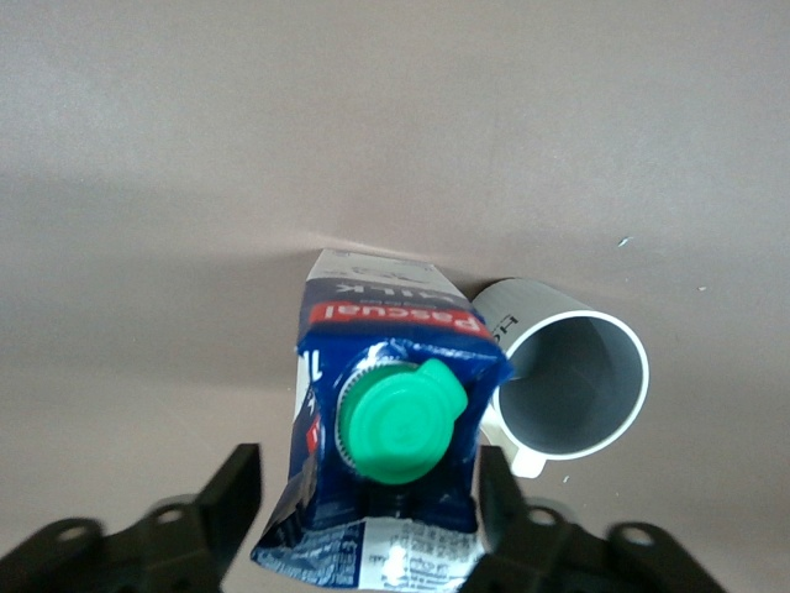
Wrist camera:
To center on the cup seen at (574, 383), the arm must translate right.
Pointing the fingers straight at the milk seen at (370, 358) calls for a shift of 0.3 cm to the right and 4.9 cm up.
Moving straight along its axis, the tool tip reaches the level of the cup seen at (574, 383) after 12.9 cm.
